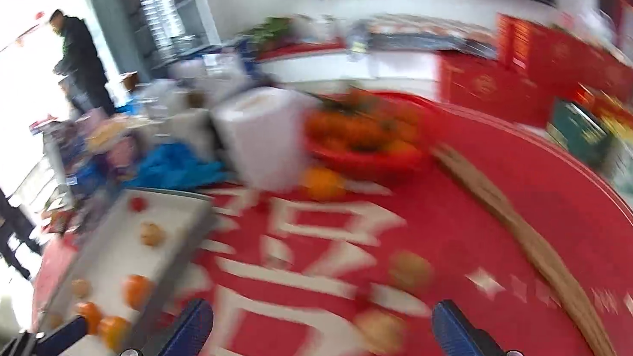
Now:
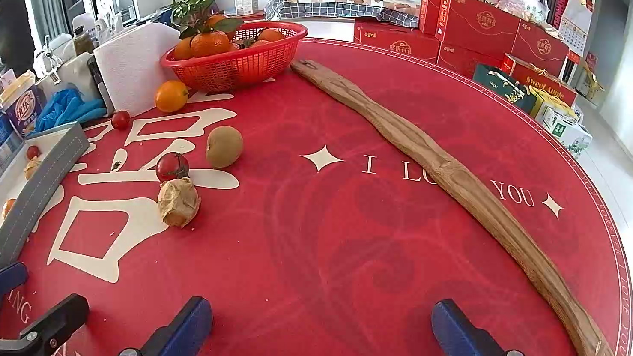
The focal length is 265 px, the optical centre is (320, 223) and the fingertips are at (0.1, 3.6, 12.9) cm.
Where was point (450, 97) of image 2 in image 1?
[564, 191]
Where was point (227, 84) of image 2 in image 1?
[380, 177]
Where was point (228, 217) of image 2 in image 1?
[432, 350]
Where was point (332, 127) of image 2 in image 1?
[486, 242]
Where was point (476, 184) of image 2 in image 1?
[589, 309]
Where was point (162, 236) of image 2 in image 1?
out of view
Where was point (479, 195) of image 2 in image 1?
[592, 324]
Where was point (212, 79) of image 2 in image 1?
[368, 173]
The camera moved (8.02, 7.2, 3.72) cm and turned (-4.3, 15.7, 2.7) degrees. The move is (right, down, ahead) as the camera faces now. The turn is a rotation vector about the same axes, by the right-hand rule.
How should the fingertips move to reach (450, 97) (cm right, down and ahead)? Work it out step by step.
In image 1: (564, 191)
Lens distortion: too large to triangulate
Estimated depth ≈ 24.9 cm
Right of the camera ≈ 14.7 cm
Down from the camera ≈ -14.2 cm
From the fingertips = (right, down, depth) - fingertips = (14.7, -14.2, 24.9) - (0.1, 3.6, 12.9) = (14.6, -17.8, 12.0) cm
Would the fingertips close on that exact spot? no
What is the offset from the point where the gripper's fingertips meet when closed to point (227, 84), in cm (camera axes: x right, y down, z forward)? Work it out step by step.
In image 1: (380, 177)
Lens distortion: too large to triangulate
Estimated depth ≈ 22.8 cm
Right of the camera ≈ -9.4 cm
Down from the camera ≈ -14.0 cm
From the fingertips = (right, down, depth) - fingertips = (-9.4, -14.0, 22.8) - (0.1, 3.6, 12.9) = (-9.5, -17.6, 9.9) cm
Would the fingertips close on that exact spot? no
